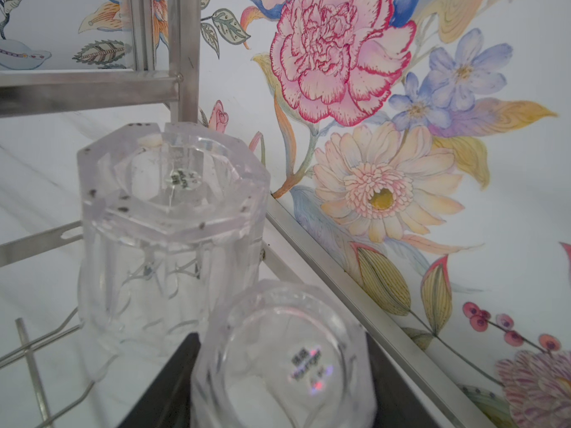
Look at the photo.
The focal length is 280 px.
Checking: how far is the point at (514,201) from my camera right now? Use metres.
0.191

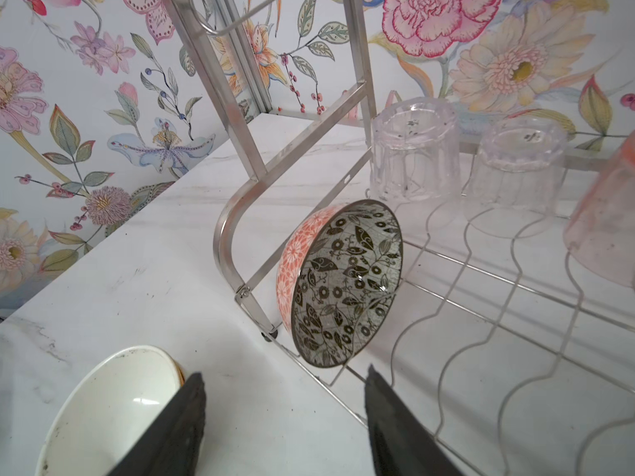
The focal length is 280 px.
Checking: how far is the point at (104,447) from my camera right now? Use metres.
0.229

